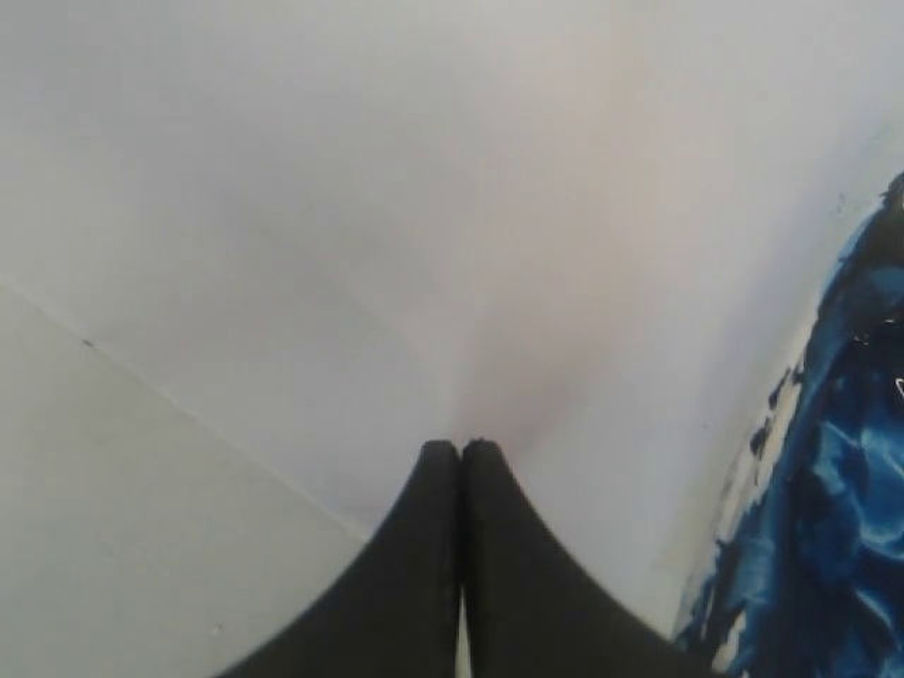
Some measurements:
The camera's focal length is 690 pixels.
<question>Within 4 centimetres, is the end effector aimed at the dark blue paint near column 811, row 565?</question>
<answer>nope</answer>
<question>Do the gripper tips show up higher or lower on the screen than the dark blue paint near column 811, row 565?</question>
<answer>higher</answer>
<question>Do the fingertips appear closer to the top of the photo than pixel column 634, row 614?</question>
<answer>yep</answer>
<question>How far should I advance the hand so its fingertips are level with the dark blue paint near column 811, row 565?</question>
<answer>2.6 centimetres</answer>
